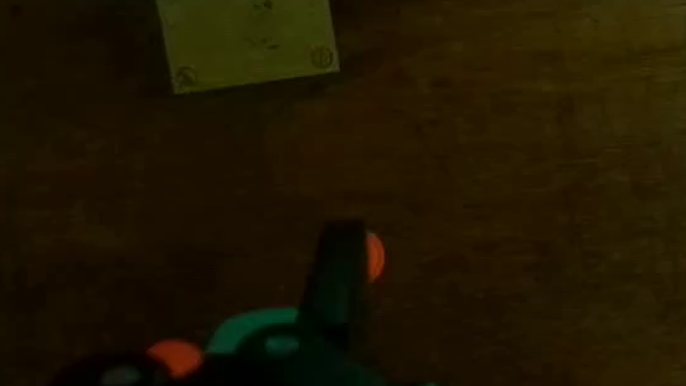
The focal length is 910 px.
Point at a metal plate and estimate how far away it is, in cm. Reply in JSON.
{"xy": [245, 13], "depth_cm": 42.9}
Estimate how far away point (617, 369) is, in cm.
47.6
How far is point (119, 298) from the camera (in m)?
0.46
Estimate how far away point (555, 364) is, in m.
0.48
